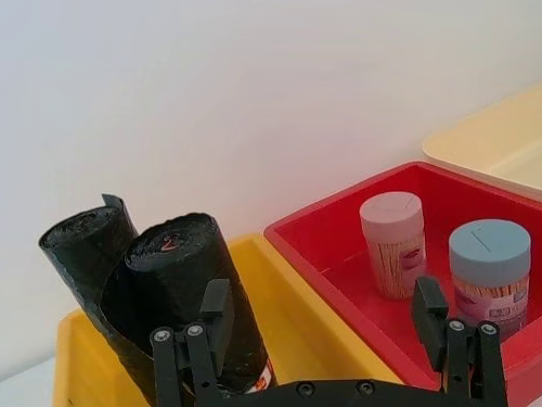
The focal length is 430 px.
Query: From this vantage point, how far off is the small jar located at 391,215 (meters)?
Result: 0.334 m
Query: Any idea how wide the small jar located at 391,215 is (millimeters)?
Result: 44 mm
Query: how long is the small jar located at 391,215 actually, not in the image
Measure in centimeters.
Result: 9.0 cm
